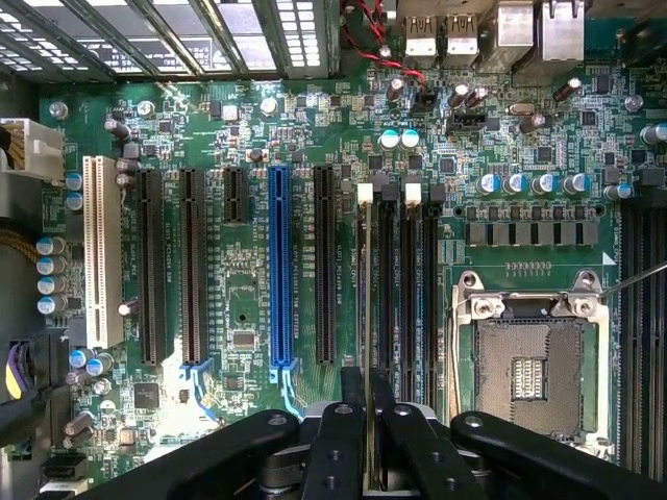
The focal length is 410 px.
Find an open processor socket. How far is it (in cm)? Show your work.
Position in the image: (532, 365)
Edge pixels: (452, 365), (609, 362)
Apparent size = sqrt((609 - 452)^2 + (365 - 362)^2) = 157 px
Physical size ≈ 7.5 cm
Depth = focal length * physical size / apparent size = 410 * 7.5 / 157 = 19.6 cm
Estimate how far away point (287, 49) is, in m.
0.163
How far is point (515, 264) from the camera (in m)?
0.192
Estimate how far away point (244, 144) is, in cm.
19.3
